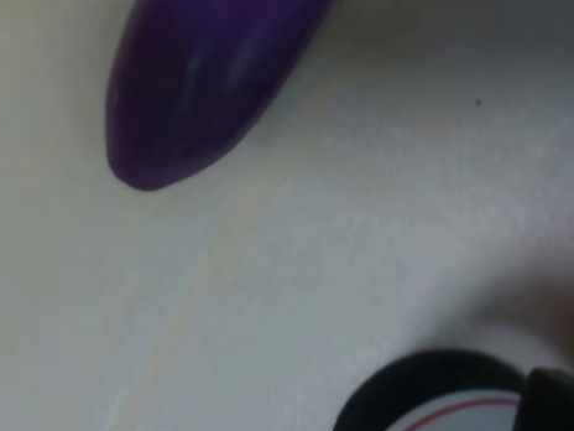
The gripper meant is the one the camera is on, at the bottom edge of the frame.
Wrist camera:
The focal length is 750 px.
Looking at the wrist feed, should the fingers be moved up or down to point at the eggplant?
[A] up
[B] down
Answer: [A] up
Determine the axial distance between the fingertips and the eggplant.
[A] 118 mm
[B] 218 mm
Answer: [A] 118 mm
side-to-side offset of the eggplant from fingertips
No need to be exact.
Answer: Right by 6 mm.
